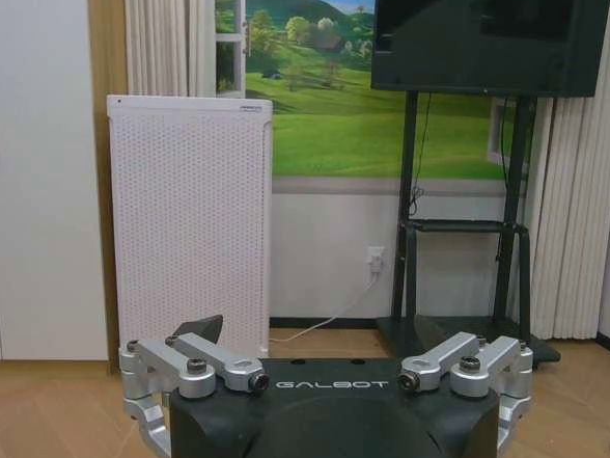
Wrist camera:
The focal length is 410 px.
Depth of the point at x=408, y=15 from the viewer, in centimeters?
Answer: 158.5 centimeters
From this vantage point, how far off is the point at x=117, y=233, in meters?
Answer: 1.430 meters
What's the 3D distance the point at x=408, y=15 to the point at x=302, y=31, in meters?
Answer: 0.481 meters
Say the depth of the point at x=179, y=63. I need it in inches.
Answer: 66.2 inches
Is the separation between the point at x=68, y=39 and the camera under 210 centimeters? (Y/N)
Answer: Y
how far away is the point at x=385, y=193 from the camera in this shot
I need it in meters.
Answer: 1.980 meters
